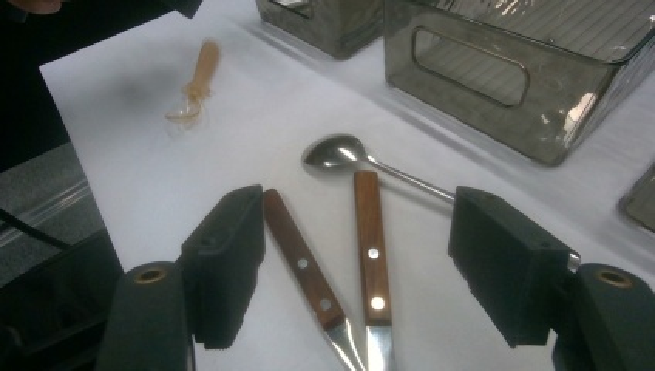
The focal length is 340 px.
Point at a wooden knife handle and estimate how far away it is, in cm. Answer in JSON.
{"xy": [323, 303], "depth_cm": 17.2}
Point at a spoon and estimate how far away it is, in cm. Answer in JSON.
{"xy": [184, 113], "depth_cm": 30.5}
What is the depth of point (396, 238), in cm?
20.0
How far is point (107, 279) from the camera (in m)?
0.281
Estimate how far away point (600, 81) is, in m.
0.163
